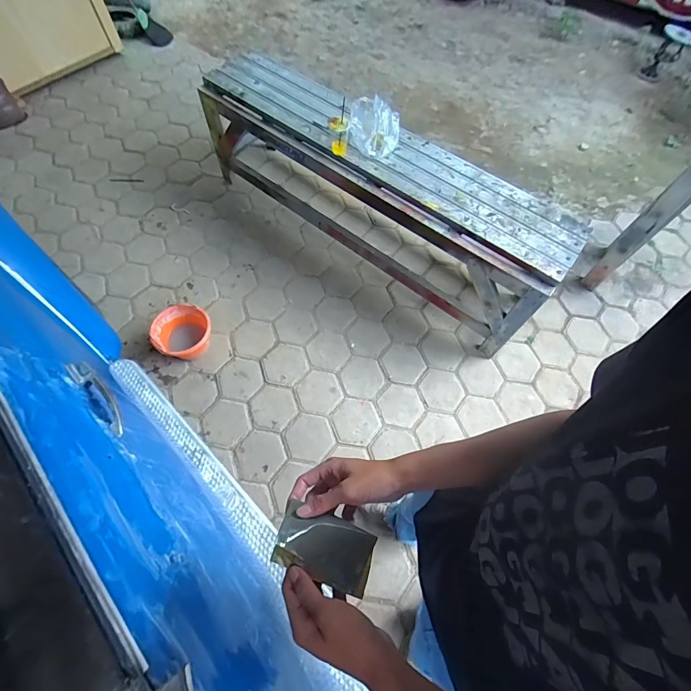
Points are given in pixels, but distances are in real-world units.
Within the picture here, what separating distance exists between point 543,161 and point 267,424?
84.68 inches

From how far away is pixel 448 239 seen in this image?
135.0cm

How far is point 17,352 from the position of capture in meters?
0.635

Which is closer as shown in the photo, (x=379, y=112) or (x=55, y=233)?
(x=379, y=112)

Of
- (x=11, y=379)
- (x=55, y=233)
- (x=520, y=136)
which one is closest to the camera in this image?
(x=11, y=379)

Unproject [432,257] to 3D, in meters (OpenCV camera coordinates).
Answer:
(0.456, -0.462, 1.909)

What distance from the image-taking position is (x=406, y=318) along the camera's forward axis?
172.1cm

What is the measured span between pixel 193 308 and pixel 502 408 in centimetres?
140.1

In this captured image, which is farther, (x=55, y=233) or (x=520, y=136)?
(x=520, y=136)

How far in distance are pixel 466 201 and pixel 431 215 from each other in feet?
0.500

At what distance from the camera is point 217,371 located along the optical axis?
1.584 meters

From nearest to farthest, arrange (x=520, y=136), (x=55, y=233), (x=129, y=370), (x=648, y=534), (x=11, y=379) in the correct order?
(x=648, y=534) → (x=11, y=379) → (x=129, y=370) → (x=55, y=233) → (x=520, y=136)

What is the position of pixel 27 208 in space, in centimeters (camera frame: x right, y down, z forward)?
(-161.8, -69.6, 183.6)

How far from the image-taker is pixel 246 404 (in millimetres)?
1530

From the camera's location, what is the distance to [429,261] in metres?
1.904

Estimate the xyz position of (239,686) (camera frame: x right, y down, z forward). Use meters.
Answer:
(-0.149, 0.482, 0.502)

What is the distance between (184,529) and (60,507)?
20.8 cm

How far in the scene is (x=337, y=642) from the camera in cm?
33.5

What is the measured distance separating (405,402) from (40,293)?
1321 mm

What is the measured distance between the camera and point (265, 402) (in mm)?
1531

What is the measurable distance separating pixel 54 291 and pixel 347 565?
1219 millimetres

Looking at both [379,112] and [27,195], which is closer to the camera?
[379,112]

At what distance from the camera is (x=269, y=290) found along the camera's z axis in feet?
5.831
